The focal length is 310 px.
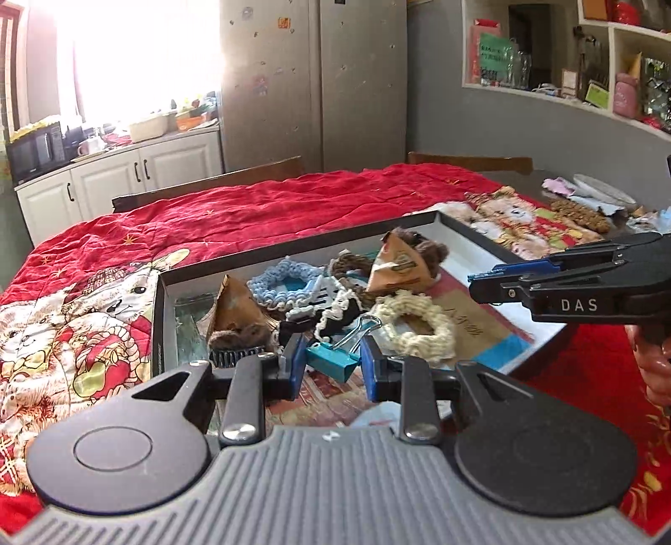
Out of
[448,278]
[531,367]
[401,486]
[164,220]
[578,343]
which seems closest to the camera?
[401,486]

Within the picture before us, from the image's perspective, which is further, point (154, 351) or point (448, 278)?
point (448, 278)

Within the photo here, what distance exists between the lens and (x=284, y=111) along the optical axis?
124.6 centimetres

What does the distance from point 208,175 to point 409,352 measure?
1.656 metres

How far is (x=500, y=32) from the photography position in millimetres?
921

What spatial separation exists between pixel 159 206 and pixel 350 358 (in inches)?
18.89

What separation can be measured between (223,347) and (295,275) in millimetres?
113

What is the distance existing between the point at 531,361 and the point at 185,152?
5.697 feet

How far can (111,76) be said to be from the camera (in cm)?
139.8

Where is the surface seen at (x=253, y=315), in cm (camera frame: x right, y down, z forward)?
(-5.8, 3.6, 22.5)

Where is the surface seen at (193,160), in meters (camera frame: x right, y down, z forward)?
(-0.752, -0.576, 1.511)

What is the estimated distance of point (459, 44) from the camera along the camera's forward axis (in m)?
1.062

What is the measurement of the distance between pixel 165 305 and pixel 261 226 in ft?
0.655

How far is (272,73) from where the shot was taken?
1.137 metres

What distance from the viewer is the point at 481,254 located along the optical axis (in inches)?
12.32

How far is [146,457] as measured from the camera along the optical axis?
4.6 cm

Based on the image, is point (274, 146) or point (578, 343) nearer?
point (578, 343)

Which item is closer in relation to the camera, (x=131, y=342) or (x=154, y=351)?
(x=154, y=351)

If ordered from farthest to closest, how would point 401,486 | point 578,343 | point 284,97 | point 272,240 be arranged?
point 284,97 → point 272,240 → point 578,343 → point 401,486

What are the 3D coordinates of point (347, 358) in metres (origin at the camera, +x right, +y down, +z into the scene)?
(0.007, 0.044, 0.146)

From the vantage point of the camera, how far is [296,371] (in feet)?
0.365

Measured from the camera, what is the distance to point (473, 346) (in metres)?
0.220

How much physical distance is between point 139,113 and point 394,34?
1612 millimetres
